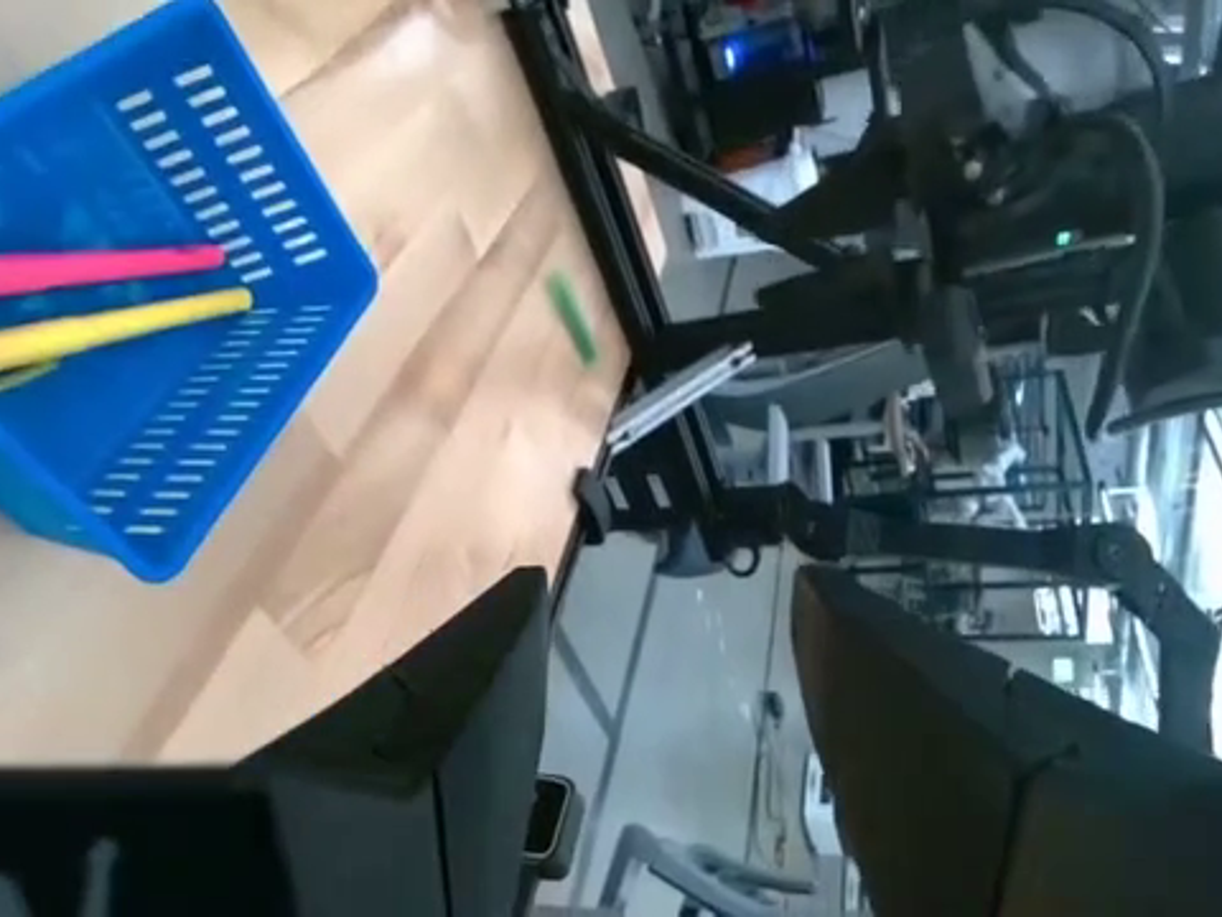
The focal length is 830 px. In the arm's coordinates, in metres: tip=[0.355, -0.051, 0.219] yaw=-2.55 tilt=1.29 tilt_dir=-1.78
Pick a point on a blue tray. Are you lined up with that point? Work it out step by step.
Blue tray: pixel (133, 151)
Spot straight below the gripper: left of the picture
Error right in the picture ≈ 0.041 m
Error up in the picture ≈ 0.188 m
Picture right, in the arm's axes = (cos(yaw), sin(yaw)) = (cos(-2.55), sin(-2.55)) = (-0.830, -0.558)
Picture up, in the arm's axes = (-sin(yaw), cos(yaw)) = (0.558, -0.830)
Move = error right × picture right + error up × picture up = 0.041 × (-0.830, -0.558) + 0.188 × (0.558, -0.830) = (0.071, -0.179) m
Target = tip + move = (0.355, -0.051) + (0.071, -0.179) = (0.426, -0.230) m
Length of the move = √(0.071² + (-0.179)²) = 0.193 m
Lined up (within 0.02 m)? 0.193 ≥ 0.02, so no
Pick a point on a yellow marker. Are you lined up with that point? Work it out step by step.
Yellow marker: pixel (3, 347)
Spot straight below the gripper: left of the picture
Error right in the picture ≈ 0.019 m
Error up in the picture ≈ 0.097 m
Picture right, in the arm's axes = (cos(yaw), sin(yaw)) = (cos(-2.55), sin(-2.55)) = (-0.830, -0.558)
Picture up, in the arm's axes = (-sin(yaw), cos(yaw)) = (0.558, -0.830)
Move = error right × picture right + error up × picture up = 0.019 × (-0.830, -0.558) + 0.097 × (0.558, -0.830) = (0.038, -0.091) m
Target = tip + move = (0.355, -0.051) + (0.038, -0.091) = (0.393, -0.142) m
Length of the move = √(0.038² + (-0.091)²) = 0.099 m
Lined up (within 0.02 m)? 0.099 ≥ 0.02, so no
